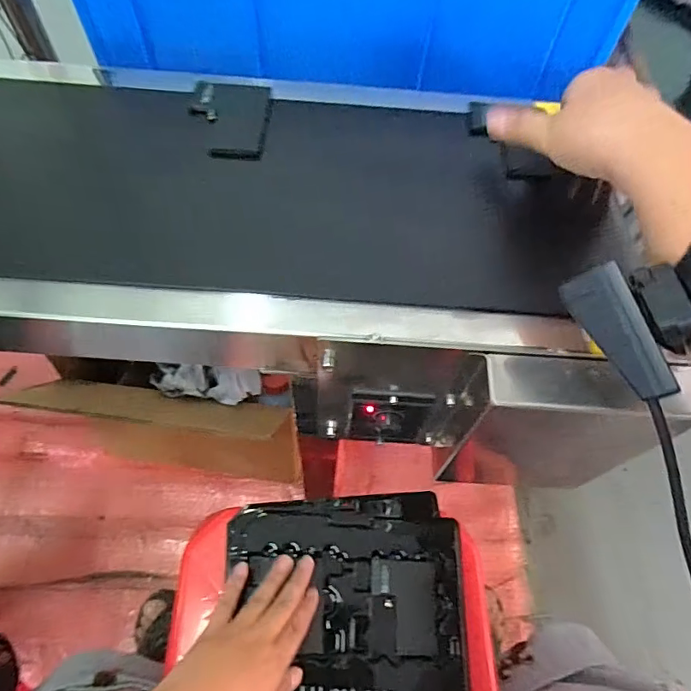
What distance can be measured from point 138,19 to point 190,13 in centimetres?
5.8

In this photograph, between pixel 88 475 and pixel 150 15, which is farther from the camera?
pixel 88 475

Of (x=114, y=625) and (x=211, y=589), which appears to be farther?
(x=114, y=625)

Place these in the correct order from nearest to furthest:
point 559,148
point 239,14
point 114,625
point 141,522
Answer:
point 559,148 → point 239,14 → point 114,625 → point 141,522

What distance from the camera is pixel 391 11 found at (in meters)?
0.50

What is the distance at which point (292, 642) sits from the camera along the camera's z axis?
377 millimetres

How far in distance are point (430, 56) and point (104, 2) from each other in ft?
1.15

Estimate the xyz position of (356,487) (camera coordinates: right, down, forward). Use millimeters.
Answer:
(22, 293, 982)

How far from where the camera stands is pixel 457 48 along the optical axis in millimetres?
510

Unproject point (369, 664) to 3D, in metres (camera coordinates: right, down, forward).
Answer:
(0.021, 0.279, 0.416)

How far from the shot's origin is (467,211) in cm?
37.6

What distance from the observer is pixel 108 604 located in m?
0.85

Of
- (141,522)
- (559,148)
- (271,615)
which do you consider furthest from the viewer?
(141,522)

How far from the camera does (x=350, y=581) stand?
1.468 feet

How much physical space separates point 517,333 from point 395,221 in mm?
152

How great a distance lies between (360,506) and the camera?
48.9 centimetres

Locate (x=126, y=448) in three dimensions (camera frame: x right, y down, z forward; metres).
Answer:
(-0.467, 0.220, 1.015)

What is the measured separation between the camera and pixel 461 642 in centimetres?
42.9

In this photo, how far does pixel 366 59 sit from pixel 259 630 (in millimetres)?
568

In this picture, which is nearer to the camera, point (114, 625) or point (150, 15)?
point (150, 15)

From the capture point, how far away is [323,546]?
0.46 meters

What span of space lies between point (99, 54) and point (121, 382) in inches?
17.95

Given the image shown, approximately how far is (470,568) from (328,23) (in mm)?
584
